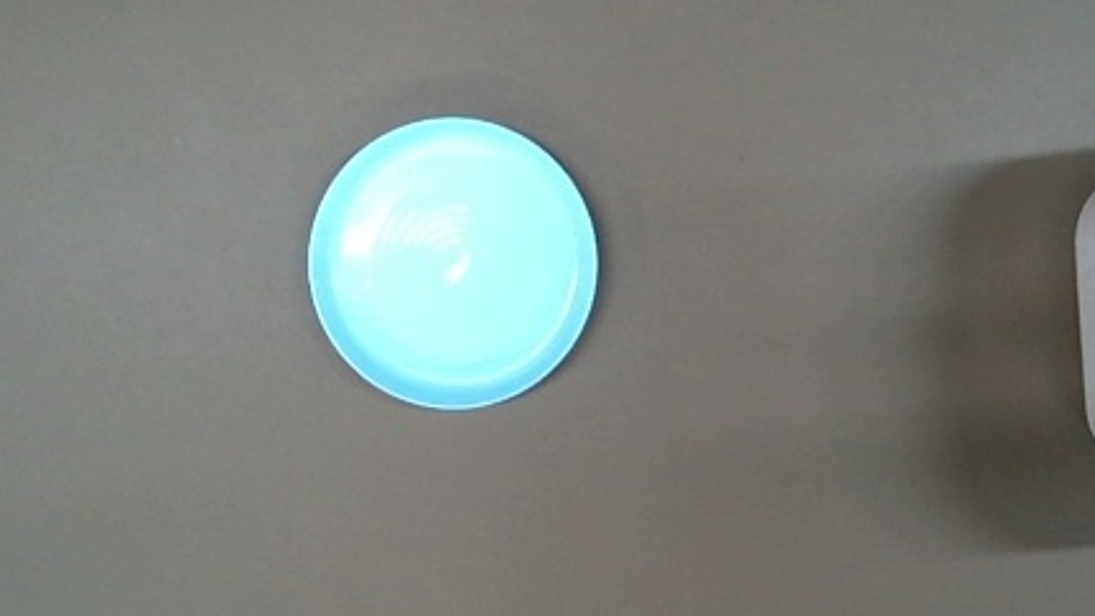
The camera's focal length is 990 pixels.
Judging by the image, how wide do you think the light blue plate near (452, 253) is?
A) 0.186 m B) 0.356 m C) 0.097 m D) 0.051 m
A
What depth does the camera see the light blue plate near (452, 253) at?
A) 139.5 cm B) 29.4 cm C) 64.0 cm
C
